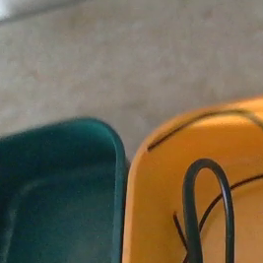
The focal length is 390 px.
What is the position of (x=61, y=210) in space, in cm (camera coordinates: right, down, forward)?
(-6.3, 7.2, 36.5)

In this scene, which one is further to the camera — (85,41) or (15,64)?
(15,64)

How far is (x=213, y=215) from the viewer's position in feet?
0.97

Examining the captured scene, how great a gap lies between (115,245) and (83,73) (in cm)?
25.7

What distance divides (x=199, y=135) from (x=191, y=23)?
186mm

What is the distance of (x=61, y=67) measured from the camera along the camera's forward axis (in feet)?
1.58

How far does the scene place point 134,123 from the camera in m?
0.39

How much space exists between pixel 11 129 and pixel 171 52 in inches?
7.83

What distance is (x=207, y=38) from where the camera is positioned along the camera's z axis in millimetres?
405

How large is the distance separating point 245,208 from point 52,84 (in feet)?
0.92

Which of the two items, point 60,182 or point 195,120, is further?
point 60,182

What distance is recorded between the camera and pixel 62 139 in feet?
1.21

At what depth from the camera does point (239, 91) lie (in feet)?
1.15

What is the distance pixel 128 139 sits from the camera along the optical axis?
0.38 m

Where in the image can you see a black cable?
(190, 209)

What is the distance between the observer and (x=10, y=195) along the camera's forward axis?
38.7 centimetres

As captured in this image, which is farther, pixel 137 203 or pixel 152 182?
pixel 152 182

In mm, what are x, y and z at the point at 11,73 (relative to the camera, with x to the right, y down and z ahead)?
(-149, -73, 520)
